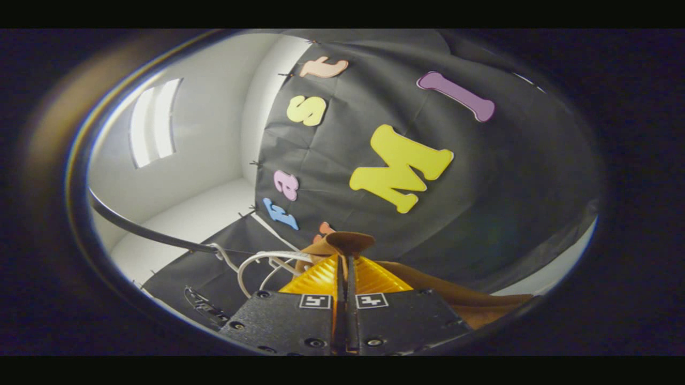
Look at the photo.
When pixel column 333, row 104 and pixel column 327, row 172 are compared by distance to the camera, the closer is pixel column 333, row 104.
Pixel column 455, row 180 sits 16.5 inches from the camera.
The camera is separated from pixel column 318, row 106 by 20.6 inches.
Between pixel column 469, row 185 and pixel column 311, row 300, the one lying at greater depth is pixel column 469, row 185.
